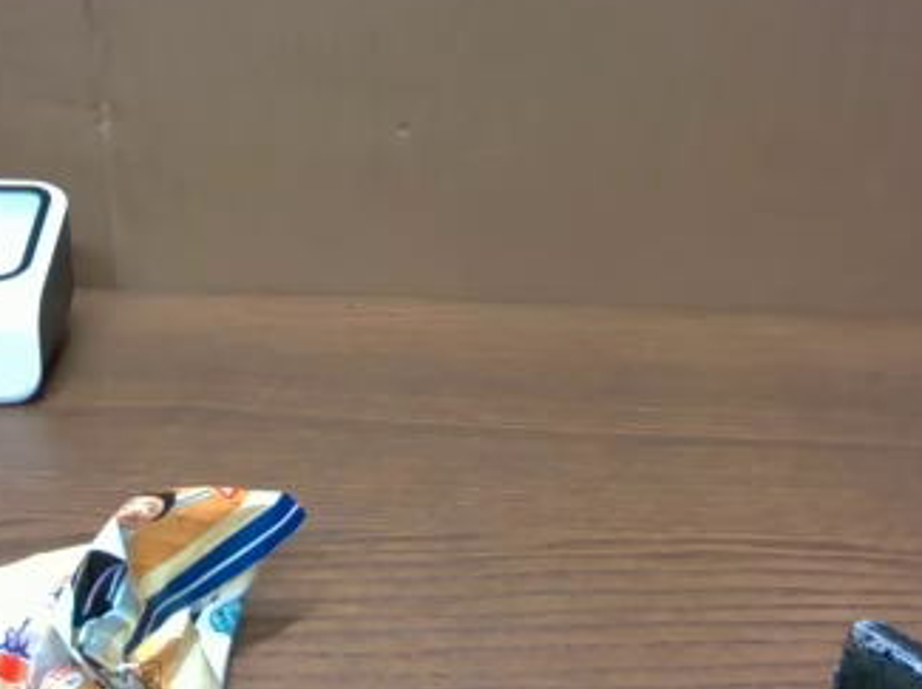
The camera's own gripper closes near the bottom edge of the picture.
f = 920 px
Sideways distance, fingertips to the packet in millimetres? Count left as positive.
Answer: +90
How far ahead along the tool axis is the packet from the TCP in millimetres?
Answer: 141
